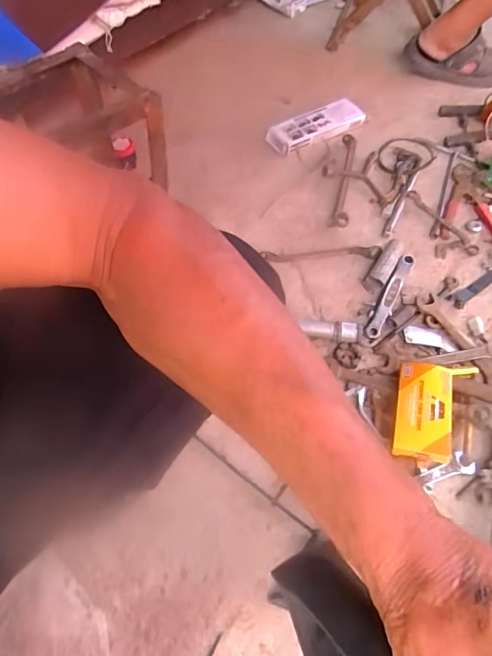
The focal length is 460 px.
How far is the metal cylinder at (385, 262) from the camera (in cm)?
82.2
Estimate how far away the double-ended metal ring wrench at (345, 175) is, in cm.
94.2
